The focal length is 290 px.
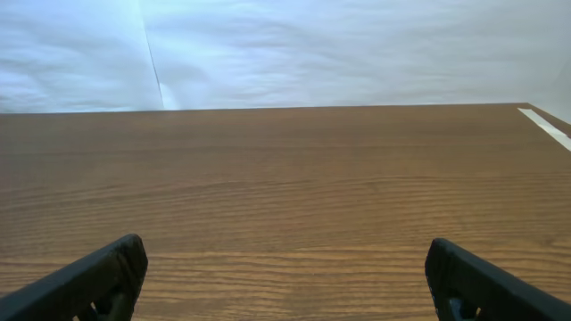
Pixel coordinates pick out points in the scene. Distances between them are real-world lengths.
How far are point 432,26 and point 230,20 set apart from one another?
15.12 inches

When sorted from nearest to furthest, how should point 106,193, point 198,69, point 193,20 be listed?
point 106,193, point 193,20, point 198,69

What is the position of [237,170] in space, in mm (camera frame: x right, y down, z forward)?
(-70, 11, 440)

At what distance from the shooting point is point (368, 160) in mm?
455

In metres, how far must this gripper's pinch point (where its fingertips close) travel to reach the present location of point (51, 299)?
0.063

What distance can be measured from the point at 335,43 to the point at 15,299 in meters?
0.593

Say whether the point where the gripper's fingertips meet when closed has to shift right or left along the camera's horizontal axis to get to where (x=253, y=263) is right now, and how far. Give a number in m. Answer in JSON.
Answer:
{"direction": "left", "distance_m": 0.031}

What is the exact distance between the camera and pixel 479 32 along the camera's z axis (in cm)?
56.6

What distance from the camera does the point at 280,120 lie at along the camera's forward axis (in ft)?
1.907

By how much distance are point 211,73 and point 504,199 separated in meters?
0.537

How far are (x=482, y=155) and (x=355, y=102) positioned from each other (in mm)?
266

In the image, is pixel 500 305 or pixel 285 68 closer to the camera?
pixel 500 305

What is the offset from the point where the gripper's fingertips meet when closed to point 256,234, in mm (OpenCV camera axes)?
(-32, 49, 231)

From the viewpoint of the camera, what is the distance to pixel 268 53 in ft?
1.889

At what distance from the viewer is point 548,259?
295 mm

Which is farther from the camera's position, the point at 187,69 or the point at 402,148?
the point at 187,69

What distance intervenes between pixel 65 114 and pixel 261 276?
60.2 centimetres

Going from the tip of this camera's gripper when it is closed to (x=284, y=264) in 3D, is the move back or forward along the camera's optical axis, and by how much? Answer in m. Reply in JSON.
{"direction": "forward", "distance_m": 0.195}

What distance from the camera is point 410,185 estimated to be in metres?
0.403

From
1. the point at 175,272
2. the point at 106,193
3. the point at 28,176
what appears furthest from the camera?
the point at 28,176

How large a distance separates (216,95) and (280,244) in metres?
0.406

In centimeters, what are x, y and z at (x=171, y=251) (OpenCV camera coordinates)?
(-12.0, 9.4, 31.0)

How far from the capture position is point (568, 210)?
355 millimetres

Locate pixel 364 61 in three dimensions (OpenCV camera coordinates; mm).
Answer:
(163, -206, 591)

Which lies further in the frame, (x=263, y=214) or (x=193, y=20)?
(x=193, y=20)

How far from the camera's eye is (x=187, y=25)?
1.777 ft

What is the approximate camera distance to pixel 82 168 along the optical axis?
1.468ft
